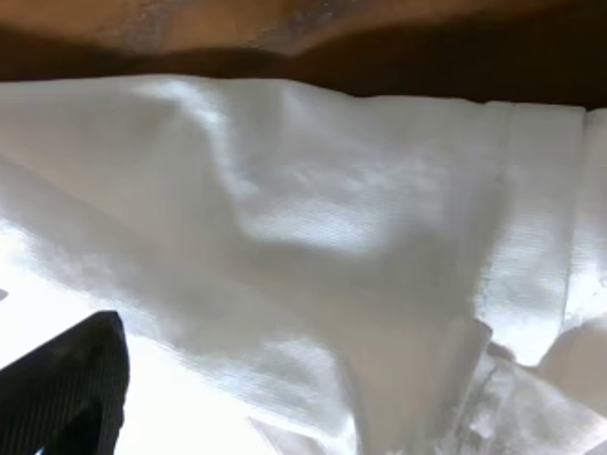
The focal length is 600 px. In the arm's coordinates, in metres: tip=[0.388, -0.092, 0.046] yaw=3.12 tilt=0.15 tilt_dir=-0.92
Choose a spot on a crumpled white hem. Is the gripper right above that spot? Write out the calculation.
Crumpled white hem: pixel (338, 235)
Going straight down, the gripper lands at: (388, 242)
Gap right in the picture ≈ -0.012 m
Gap up in the picture ≈ 0.000 m
Picture right, in the arm's axes = (cos(yaw), sin(yaw)) = (cos(3.12), sin(3.12)) = (-1.000, 0.022)
Picture up, in the arm's axes = (-sin(yaw), cos(yaw)) = (-0.022, -1.000)
Move = gap right × picture right + gap up × picture up = -0.012 × (-1.000, 0.022) + 0.000 × (-0.022, -1.000) = (0.012, 0.000) m
Goal = tip + move = (0.388, -0.092) + (0.012, 0.000) = (0.400, -0.092) m
Length of the move = √(0.012² + 0.000²) = 0.012 m
Lined up (within 0.02 m)? 0.012 < 0.02, so yes
